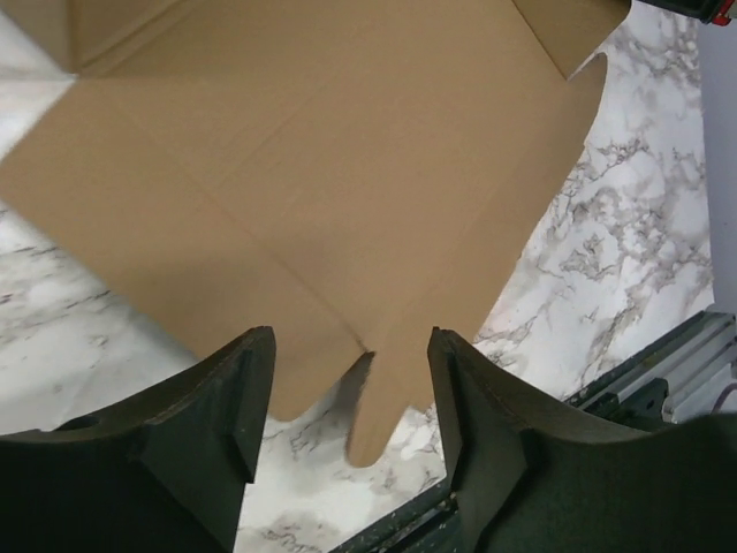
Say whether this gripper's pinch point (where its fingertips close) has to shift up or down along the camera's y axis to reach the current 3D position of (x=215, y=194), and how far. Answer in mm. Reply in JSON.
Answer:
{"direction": "up", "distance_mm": 60}

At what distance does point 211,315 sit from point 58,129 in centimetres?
9.6

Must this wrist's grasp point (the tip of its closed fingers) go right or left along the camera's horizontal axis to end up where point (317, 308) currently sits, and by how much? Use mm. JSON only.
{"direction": "left", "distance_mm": 22}

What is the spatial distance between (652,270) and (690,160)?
0.527 feet

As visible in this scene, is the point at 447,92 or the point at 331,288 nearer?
the point at 331,288

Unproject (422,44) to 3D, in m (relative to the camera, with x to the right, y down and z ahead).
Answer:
(0.030, -0.143, 0.271)

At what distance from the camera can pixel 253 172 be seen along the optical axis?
0.220 m

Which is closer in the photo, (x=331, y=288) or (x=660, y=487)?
(x=660, y=487)

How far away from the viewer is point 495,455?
3.00 inches

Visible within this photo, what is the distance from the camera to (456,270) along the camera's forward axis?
0.286 meters

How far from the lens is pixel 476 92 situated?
0.293 m

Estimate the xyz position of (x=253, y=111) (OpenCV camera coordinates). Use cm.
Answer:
(-5.8, -8.4, 22.0)

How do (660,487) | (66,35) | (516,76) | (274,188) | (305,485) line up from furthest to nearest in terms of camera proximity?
(516,76) > (305,485) > (274,188) > (66,35) > (660,487)

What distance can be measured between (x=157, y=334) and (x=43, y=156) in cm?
8.4

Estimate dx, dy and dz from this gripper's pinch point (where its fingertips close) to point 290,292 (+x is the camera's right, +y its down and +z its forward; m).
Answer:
(-0.034, -0.014, 0.079)

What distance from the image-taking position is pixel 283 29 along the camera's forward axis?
0.753ft

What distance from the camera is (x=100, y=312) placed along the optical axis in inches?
7.39

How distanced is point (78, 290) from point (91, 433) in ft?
0.474

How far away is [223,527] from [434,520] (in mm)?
240

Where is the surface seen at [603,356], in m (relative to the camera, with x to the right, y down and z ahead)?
(0.219, 0.070, 0.424)

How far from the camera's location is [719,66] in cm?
53.6

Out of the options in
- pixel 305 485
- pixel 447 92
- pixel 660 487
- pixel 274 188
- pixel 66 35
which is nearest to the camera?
pixel 660 487

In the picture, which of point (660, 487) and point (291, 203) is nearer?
point (660, 487)

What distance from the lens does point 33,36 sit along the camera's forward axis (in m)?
0.171

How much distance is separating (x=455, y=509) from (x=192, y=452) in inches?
11.01

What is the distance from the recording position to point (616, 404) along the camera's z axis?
0.439m

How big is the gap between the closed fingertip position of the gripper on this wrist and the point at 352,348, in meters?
0.100
